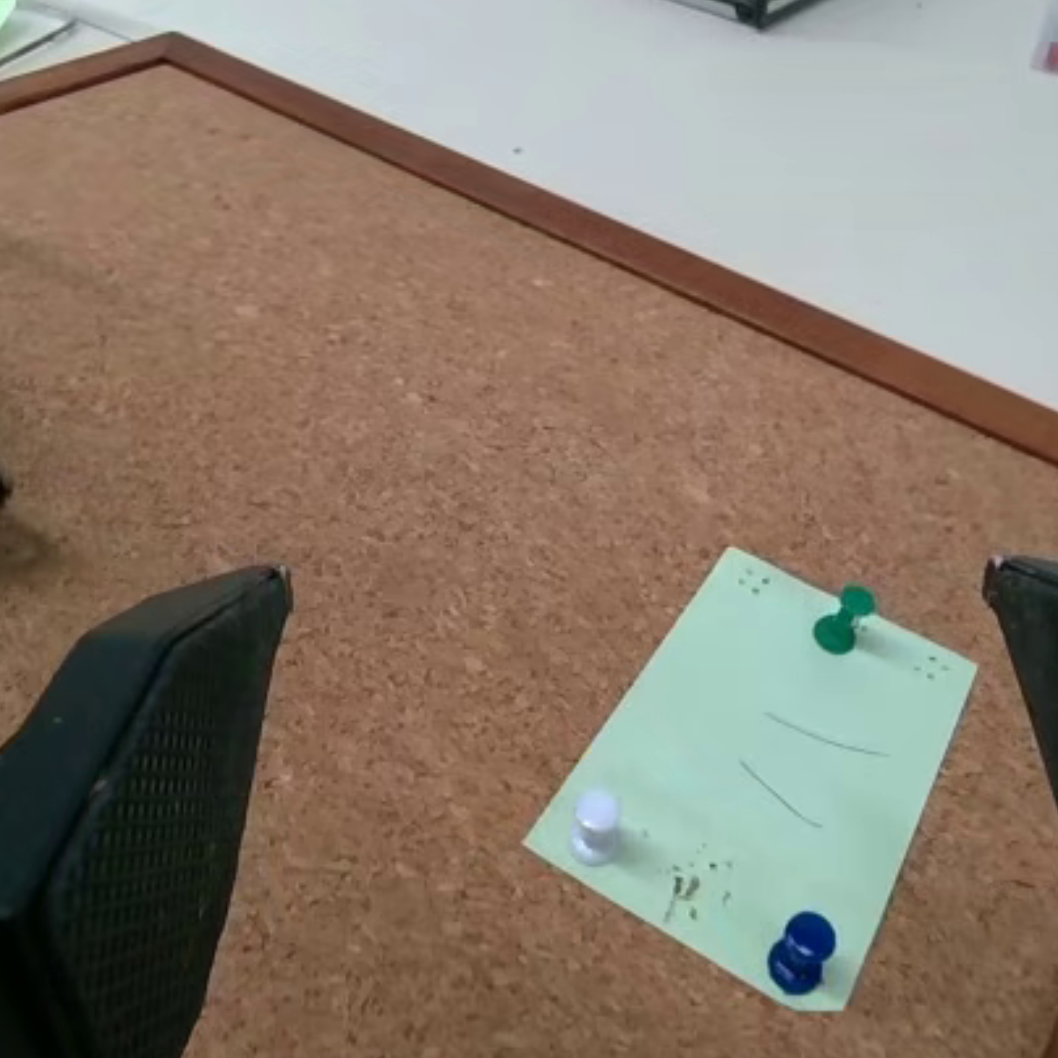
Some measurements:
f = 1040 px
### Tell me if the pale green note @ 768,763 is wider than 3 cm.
yes

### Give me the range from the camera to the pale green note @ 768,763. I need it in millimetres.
about 170 mm

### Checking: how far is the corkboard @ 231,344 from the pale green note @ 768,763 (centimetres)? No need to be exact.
about 15 cm

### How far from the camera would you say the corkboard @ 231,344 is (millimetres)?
about 243 mm

